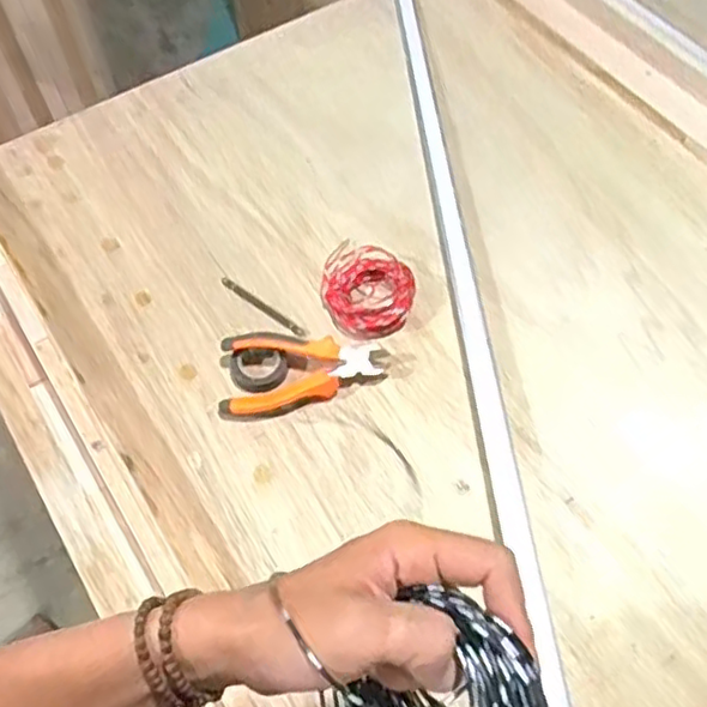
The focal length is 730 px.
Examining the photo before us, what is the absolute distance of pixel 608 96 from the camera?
2.883 feet

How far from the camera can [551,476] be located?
646 millimetres

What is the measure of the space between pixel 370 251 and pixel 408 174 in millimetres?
131

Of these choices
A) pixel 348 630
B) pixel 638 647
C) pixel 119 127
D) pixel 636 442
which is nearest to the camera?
pixel 348 630

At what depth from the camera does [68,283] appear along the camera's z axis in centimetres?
76.7

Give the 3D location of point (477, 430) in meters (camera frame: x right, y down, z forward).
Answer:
(0.113, 0.070, 0.668)

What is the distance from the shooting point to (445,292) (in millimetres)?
740

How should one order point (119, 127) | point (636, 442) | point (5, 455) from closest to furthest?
1. point (636, 442)
2. point (119, 127)
3. point (5, 455)

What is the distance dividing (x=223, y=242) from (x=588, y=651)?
0.531m

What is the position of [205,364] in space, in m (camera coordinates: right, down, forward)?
(-0.143, 0.011, 0.711)

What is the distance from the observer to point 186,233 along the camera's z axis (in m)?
0.808

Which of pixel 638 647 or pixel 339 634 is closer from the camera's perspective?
pixel 339 634

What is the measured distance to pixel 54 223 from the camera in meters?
0.819

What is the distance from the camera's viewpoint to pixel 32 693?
0.313 meters

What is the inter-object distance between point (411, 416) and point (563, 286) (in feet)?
0.727

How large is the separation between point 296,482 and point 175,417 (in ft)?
0.430

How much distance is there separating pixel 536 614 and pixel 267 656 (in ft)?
1.082

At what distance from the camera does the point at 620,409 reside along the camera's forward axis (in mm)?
687

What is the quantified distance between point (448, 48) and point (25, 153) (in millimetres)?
534

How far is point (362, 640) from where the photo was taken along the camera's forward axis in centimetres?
26.8

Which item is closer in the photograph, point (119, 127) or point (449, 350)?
point (449, 350)

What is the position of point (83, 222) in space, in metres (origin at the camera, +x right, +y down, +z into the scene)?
(-0.302, -0.147, 0.819)
